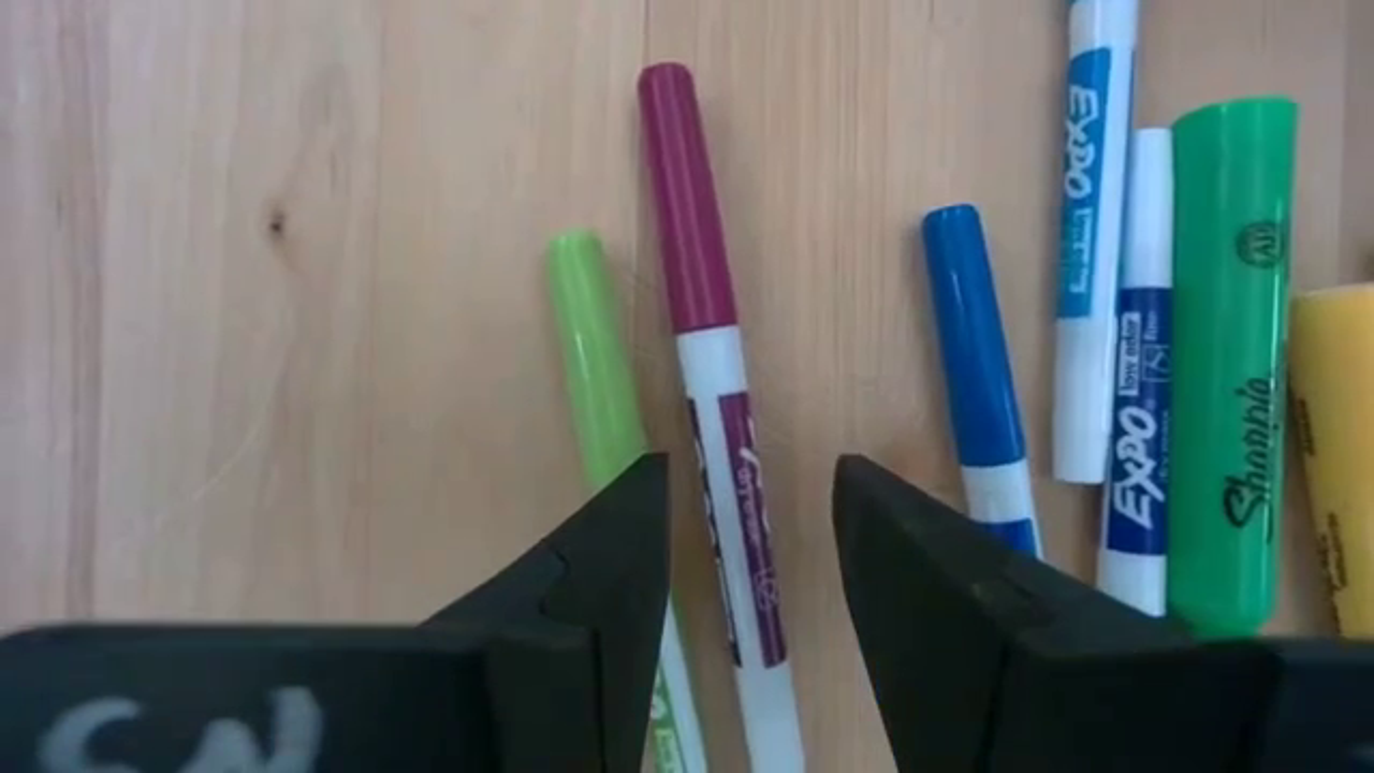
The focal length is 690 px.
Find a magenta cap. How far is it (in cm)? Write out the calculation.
Pixel: (688, 205)
Opposite edges: (663, 63), (705, 326)
Size in pixels = sqrt((705 - 663)^2 + (326 - 63)^2) = 266 px
Actual size: about 4.6 cm
Depth = focal length * actual size / size in pixels = 690 * 4.6 / 266 = 11.9 cm
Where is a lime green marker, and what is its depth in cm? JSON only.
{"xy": [597, 370], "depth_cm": 11.7}
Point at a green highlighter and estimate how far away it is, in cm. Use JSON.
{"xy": [1235, 342], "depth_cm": 12.1}
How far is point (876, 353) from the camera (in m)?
0.130
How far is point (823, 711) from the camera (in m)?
0.128
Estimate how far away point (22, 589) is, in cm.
11.3
